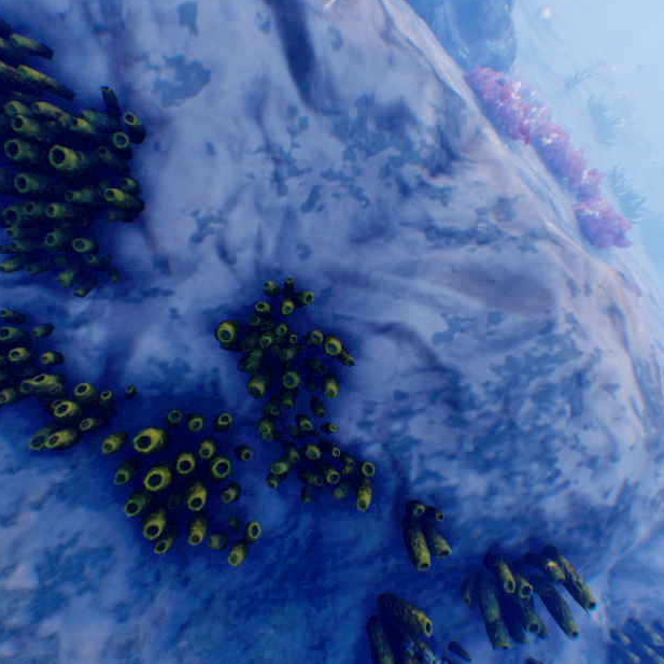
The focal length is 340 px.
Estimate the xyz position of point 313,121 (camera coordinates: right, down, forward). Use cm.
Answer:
(-19, -213, 347)

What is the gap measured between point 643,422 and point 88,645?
5730 mm

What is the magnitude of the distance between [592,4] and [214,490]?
1835 inches

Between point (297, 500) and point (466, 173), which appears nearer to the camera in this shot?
point (297, 500)

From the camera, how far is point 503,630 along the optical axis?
352cm

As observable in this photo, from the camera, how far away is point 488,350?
3.58 m

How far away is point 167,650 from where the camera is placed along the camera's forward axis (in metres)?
3.00

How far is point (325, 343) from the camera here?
327 centimetres

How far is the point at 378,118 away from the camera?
145 inches

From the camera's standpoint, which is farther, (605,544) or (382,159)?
(605,544)

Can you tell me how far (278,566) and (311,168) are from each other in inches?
160

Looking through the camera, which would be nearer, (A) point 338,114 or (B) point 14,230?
(B) point 14,230

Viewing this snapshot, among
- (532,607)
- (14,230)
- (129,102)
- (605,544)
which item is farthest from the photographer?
(605,544)

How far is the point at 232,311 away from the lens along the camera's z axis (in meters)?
3.64

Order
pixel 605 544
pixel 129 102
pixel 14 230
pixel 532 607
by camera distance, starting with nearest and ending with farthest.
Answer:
pixel 14 230
pixel 129 102
pixel 532 607
pixel 605 544

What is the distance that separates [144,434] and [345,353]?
6.47 feet

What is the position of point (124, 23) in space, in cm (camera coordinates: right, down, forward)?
(-186, -277, 308)

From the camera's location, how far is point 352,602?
3577 millimetres

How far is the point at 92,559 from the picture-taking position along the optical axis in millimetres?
3037

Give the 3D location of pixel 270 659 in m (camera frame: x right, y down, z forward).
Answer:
(-0.57, 3.05, 3.21)

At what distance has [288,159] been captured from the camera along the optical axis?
11.4ft

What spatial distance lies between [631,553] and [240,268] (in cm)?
713

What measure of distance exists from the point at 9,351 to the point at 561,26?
31.6 m
